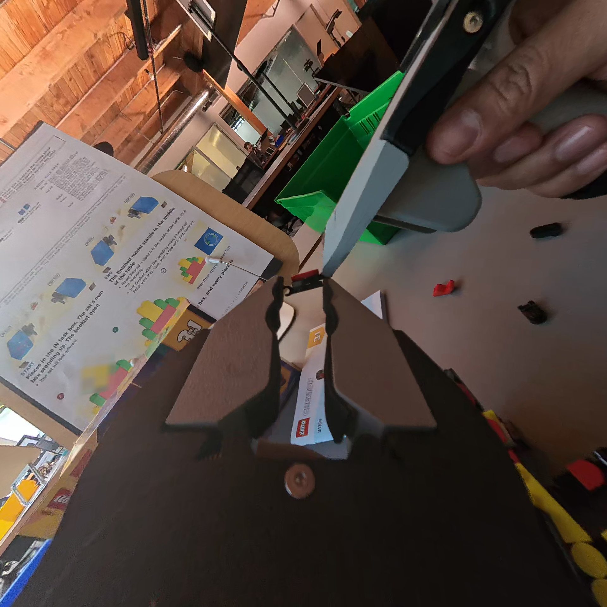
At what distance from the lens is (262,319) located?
9.9 cm

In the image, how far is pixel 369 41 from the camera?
64.6cm

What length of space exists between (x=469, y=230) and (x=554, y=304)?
10.4 cm

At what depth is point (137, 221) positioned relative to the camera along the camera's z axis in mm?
326

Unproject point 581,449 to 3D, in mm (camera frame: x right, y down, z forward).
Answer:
(117, 62, 107)

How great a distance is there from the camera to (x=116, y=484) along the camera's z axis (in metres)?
0.052

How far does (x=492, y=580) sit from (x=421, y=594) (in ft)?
0.038

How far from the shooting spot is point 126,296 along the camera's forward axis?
1.004 feet

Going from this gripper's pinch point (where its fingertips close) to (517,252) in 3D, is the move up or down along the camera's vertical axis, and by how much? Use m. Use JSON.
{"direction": "up", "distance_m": 0.021}

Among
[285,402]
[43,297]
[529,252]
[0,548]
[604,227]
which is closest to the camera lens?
[604,227]

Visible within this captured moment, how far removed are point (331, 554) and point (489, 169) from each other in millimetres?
166

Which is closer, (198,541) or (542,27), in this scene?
(198,541)

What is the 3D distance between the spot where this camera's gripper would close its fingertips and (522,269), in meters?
0.148

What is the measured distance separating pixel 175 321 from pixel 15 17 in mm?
4718

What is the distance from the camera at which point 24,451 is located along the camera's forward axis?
4.709 feet

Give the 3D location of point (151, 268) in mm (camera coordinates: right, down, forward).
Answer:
(-188, -43, 315)

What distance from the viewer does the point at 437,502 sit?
0.154 ft

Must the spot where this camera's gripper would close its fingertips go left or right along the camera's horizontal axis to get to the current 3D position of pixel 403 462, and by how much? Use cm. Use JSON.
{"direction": "right", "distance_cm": 2.2}

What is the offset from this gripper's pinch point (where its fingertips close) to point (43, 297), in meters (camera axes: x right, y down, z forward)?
(-0.306, 0.008, 0.148)

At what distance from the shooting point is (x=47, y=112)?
12.056ft

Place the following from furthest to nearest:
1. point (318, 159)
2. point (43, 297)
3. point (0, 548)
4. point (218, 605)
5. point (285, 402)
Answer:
1. point (0, 548)
2. point (318, 159)
3. point (43, 297)
4. point (285, 402)
5. point (218, 605)

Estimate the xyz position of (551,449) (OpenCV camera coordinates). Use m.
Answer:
(0.111, 0.065, 0.113)

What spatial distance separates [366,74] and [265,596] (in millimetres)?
843

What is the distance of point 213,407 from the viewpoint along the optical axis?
68 mm

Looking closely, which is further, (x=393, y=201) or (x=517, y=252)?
(x=517, y=252)

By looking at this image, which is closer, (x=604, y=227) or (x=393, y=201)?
(x=393, y=201)

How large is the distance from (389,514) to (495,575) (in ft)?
0.053
